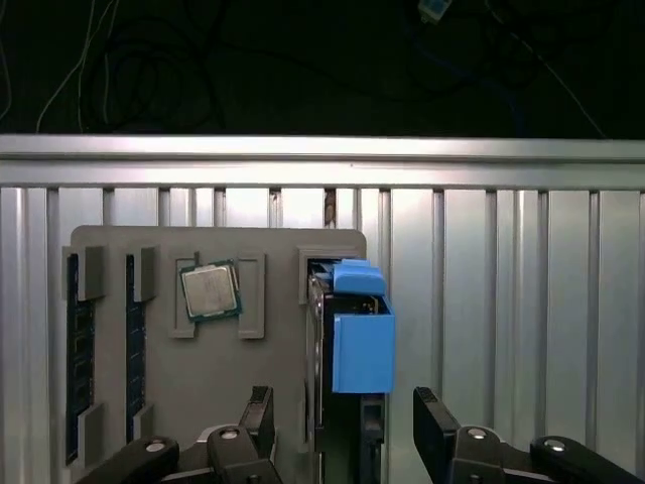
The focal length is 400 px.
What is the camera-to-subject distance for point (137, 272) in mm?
256

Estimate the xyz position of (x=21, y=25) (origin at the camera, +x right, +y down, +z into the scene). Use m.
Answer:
(-0.835, -0.615, 1.096)

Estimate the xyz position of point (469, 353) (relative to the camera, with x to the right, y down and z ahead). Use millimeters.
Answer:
(110, 79, 296)

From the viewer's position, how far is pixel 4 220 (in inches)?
11.15

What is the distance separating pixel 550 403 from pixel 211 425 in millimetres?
253

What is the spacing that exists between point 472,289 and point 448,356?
0.052 metres

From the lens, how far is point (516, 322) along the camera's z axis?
0.297 m

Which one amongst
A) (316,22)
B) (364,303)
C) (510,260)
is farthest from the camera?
(316,22)

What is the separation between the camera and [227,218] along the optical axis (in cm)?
28.8

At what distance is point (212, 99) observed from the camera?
108.4cm

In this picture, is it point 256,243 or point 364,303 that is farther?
point 256,243

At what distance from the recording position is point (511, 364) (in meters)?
0.297

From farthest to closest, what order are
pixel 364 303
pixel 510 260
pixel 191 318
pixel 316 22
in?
pixel 316 22 > pixel 510 260 > pixel 191 318 > pixel 364 303

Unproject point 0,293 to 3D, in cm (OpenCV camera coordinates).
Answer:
(-23.1, 3.4, 28.3)

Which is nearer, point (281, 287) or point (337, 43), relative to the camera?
point (281, 287)

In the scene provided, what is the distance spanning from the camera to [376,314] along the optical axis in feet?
0.439

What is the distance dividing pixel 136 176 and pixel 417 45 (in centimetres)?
103.2

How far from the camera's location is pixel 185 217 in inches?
11.31

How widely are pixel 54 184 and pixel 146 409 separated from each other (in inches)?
6.83

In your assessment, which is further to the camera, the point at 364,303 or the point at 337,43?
the point at 337,43

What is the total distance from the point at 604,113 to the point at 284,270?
1.231m

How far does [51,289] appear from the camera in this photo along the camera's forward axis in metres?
0.285

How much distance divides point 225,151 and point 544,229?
244mm
